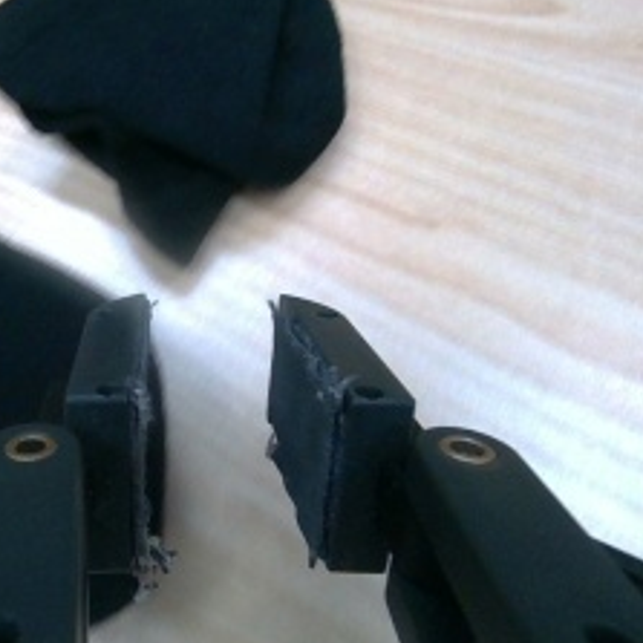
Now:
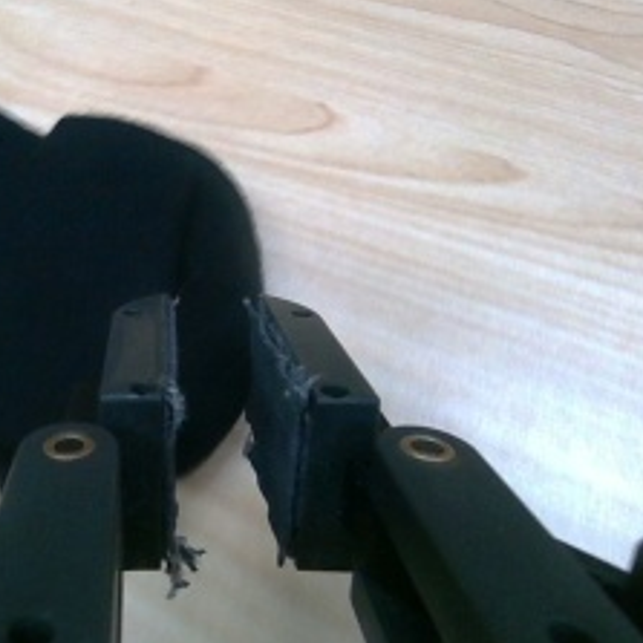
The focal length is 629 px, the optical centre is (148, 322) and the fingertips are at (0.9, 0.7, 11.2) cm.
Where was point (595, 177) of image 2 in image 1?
[626, 12]
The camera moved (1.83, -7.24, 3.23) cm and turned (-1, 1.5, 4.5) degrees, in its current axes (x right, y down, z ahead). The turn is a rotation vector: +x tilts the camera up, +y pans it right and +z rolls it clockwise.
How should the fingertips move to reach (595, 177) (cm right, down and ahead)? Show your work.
Same point in image 1: (626, 12)
Lens distortion: small
Without the rotation = (626, 12) rotated by (1, -1.5, -4.5) degrees = (579, -31)
Disparity in y = -31 - 177 = -208 px
Pixels from centre = -31 - 322 = -353 px
Depth = (focal length * move down - pixels from centre * move ahead) / disparity = (629 * (-7.24) - (-353) * 3.23) / (-208) = (-4553.96 - (-1140.19)) / (-208) = -3413.77 / (-208) = 16.4 cm
Right of the camera = (x - centre x) * depth / focal length = (595 - 148) * 16.4 / 629 = 11.7 cm
Down from the camera = (y - centre y) * depth / focal length = (177 - 322) * 16.4 / 629 = -3.8 cm
Offset = (right, down, depth) - fingertips = (11.7, -3.8, 16.4) - (0.9, 0.7, 11.2) = (10.8, -4.5, 5.2) cm
If I closed now, would that point be between the fingertips? no
